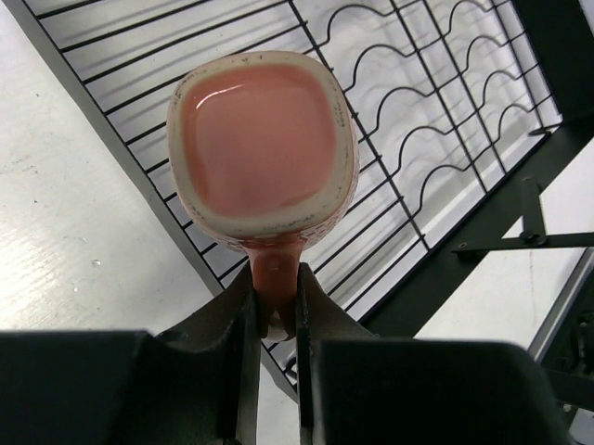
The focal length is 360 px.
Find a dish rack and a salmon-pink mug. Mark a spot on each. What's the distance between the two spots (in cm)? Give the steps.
Dish rack: pixel (440, 78), depth ≈ 30.7 cm
Salmon-pink mug: pixel (263, 146), depth ≈ 9.0 cm
Difference across the image ≈ 16.8 cm
Depth difference = 30.7 − 9.0 = 21.7 cm
Distance = √(difference across the image² + depth difference²) = √(16.8² + 21.7²) = 27.4 cm
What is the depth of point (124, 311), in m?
0.205
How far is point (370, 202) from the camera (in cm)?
27.3
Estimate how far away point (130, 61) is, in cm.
20.6
